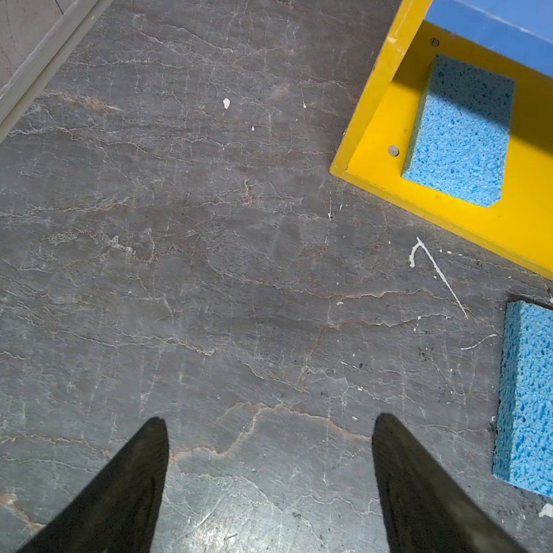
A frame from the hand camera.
1. Report the 3D vector pointing from the gripper's fingertips to the white scratch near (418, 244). Axes: x right, y down, z forward. Units: centimetres.
(12.2, -6.5, 16.4)
2. Output the position of the blue sponge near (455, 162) minus the position of the fingertips, along camera axes x right, y down, z forward, in centimetres.
(14.9, -12.6, 15.6)
